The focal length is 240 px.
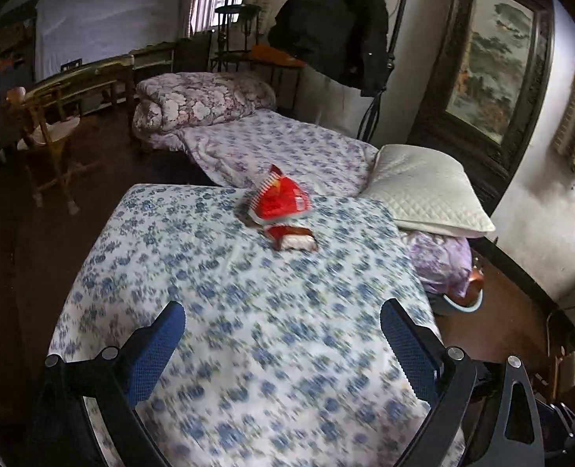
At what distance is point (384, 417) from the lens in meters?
0.18

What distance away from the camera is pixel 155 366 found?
7.5 centimetres

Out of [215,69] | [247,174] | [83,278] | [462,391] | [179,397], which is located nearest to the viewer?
[462,391]

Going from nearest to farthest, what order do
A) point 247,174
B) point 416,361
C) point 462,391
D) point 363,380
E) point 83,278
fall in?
point 462,391 < point 416,361 < point 363,380 < point 83,278 < point 247,174

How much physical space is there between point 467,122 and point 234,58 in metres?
1.66

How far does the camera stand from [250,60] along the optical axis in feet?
4.66

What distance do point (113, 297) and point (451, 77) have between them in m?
1.42

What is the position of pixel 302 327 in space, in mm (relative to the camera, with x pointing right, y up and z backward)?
(16, -102, -248)

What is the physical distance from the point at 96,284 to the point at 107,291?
0.076 feet

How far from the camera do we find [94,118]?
925mm

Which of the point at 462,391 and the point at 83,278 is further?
the point at 83,278

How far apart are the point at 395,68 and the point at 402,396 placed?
4.746 feet

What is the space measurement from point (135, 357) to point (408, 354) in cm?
10.4

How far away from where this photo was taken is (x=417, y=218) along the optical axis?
0.54 m

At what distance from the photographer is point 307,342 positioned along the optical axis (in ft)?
0.77

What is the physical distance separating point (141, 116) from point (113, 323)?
4.139ft

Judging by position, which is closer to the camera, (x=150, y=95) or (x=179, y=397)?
(x=179, y=397)

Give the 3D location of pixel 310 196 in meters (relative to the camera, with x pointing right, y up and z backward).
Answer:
(0.041, 0.067, -0.434)

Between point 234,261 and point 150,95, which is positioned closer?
point 234,261

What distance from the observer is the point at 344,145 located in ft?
3.67

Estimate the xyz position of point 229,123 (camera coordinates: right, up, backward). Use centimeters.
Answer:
(-32.2, 62.5, -123.3)

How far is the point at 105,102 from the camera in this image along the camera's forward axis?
2086 millimetres

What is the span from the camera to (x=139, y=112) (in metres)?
1.05
